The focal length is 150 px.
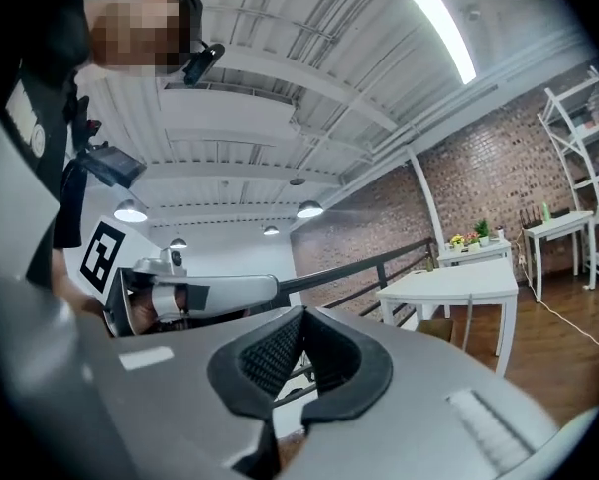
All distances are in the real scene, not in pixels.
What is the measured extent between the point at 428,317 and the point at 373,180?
2.227 metres

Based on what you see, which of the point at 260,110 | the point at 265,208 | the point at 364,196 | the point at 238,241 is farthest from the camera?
the point at 238,241

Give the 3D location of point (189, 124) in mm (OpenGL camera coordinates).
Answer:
(-1229, 1266, -1189)

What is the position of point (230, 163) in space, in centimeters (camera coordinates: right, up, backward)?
(-123.6, 135.9, -236.0)

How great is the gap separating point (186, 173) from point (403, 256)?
3794mm

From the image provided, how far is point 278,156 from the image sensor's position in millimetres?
2500

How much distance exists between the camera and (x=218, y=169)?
226.6 cm

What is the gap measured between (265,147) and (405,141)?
220.2 centimetres

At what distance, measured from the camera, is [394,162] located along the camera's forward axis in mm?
1933

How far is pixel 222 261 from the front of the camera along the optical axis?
4.929m

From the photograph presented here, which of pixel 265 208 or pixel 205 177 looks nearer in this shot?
pixel 205 177

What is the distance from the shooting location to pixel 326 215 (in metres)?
3.741

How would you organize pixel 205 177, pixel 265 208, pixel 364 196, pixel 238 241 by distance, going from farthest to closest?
pixel 238 241
pixel 265 208
pixel 364 196
pixel 205 177

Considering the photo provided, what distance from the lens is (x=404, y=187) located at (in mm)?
1894

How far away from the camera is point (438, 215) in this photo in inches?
59.56

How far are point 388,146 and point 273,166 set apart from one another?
6.784ft

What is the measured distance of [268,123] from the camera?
1517mm

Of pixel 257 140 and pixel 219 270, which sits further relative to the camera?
pixel 219 270

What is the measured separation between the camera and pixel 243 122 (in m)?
1.409

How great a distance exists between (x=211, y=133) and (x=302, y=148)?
1536 millimetres

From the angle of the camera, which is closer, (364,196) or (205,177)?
(205,177)

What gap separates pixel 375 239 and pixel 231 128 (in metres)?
2.787

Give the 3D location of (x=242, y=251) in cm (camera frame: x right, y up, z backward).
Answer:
(-206.2, -41.7, -523.9)
